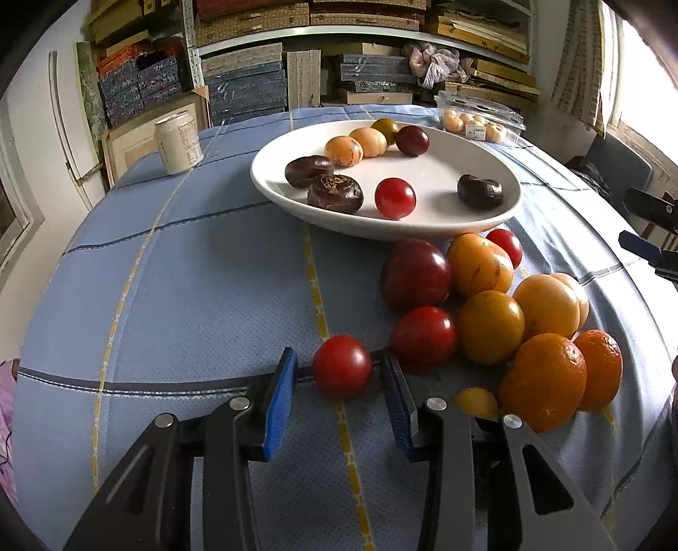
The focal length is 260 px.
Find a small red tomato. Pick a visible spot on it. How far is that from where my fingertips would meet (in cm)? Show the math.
Where the fingertips would meet: pixel (339, 356), depth ≈ 13.1 cm
Small red tomato: pixel (342, 364), depth ≈ 10.3 cm
Ahead = object depth - fingertip depth = 10.3 - 13.1 = -2.8 cm
Right of the fingertips ≈ 0.1 cm
Down from the fingertips ≈ -0.4 cm
Straight-line distance = √(ahead² + right² + down²) = √((-2.8)² + 0.1² + (-0.4)²) = 2.8 cm
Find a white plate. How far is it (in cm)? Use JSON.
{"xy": [439, 215], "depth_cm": 19.2}
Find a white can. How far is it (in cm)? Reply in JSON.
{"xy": [177, 142], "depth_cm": 26.5}
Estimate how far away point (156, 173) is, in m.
0.312
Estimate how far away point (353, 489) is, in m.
0.087
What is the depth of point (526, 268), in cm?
16.7
